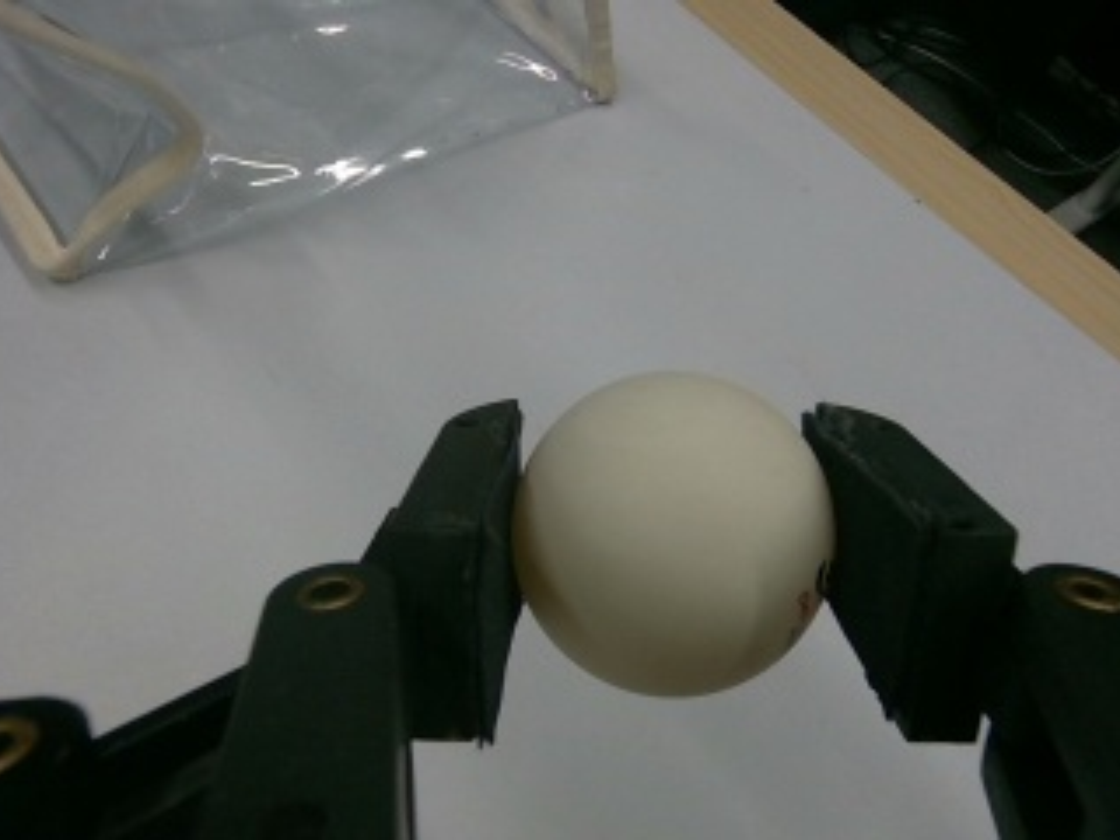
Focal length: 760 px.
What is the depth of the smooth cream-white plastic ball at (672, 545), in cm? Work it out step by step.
Physical size ≈ 3.7 cm
Edges: (672, 372), (672, 694)
Size in pixels = 694 - 372 = 322 px
Distance from the camera = focal length · physical size / size in pixels = 760 · 3.7 / 322 = 8.7 cm
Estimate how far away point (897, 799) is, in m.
0.22
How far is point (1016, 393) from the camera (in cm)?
31.1
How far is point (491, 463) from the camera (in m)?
0.09
